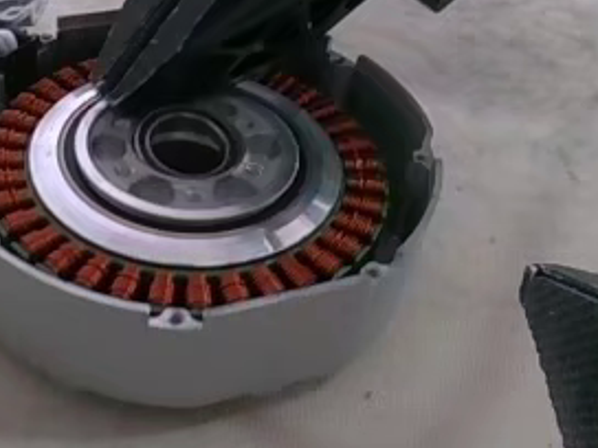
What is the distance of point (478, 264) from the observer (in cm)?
19.5

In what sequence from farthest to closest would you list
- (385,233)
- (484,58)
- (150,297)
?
(484,58) > (385,233) > (150,297)

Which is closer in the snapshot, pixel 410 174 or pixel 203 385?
pixel 203 385

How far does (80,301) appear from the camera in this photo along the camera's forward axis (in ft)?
0.45

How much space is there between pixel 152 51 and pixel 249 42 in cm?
1.9

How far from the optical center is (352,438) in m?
0.16

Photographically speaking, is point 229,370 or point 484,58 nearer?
point 229,370

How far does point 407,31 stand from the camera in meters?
0.26

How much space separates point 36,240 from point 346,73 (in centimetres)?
8.0

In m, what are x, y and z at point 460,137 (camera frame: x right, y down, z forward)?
(0.039, -0.022, 0.226)

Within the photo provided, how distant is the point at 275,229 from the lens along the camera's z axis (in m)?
0.16

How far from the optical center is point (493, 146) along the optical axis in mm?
225

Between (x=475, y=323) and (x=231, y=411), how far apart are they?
56 mm

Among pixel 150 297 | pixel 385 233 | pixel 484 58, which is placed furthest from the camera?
pixel 484 58

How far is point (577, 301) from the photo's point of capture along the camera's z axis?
98mm

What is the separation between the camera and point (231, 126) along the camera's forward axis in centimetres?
17.4

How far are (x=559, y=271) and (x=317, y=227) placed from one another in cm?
6.3

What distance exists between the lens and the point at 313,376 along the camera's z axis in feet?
0.55

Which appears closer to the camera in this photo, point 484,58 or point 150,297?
point 150,297

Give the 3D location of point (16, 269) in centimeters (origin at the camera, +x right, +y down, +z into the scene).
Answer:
(-4.6, 0.7, 13.9)

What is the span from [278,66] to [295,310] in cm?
6.5

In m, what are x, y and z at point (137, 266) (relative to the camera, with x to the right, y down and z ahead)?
(-0.027, 0.007, 0.147)

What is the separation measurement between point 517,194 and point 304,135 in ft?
0.20
